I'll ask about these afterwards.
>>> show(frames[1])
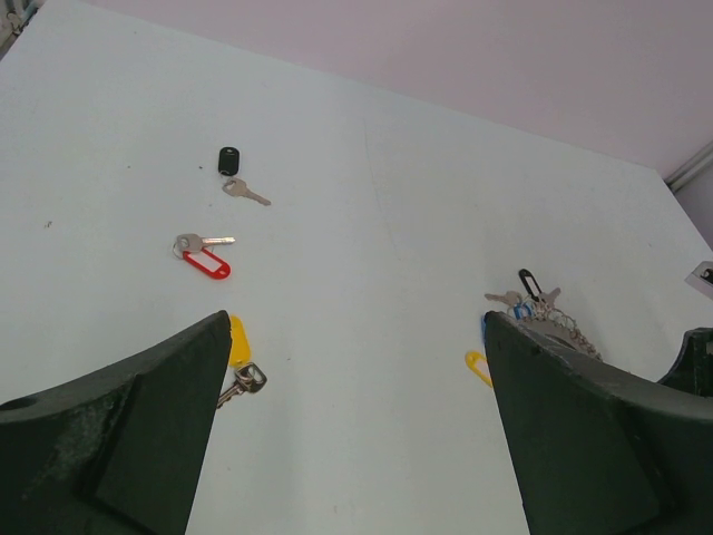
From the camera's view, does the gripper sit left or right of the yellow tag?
Right.
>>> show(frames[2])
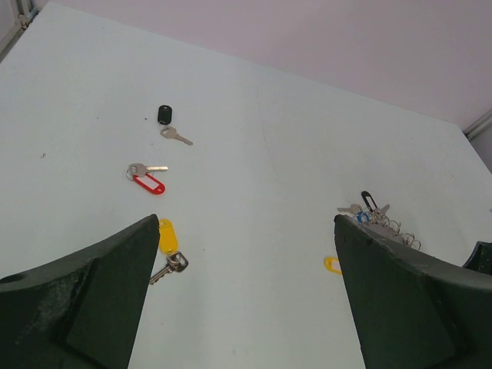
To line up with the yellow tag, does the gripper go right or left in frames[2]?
Left.
